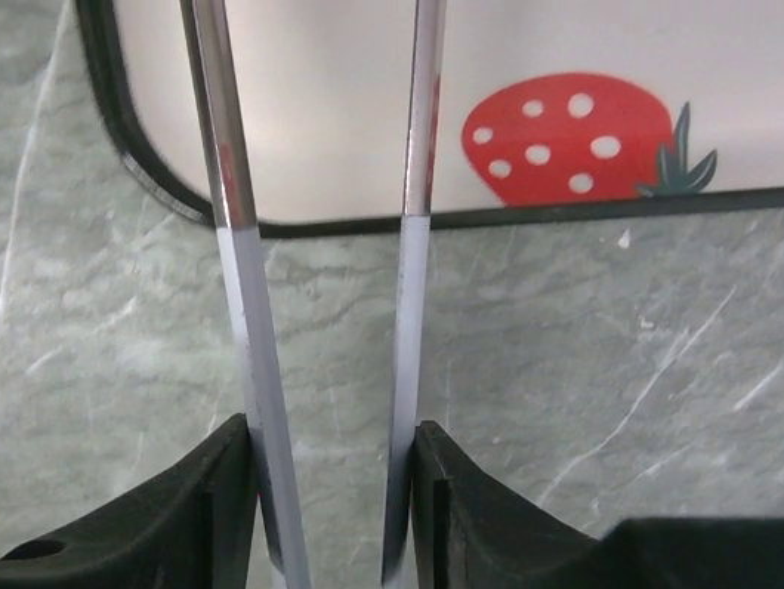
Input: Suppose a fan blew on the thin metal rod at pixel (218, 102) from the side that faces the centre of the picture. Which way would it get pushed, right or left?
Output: left
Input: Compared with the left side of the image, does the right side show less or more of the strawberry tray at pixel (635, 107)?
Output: more
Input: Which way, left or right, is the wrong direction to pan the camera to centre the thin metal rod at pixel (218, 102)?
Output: right
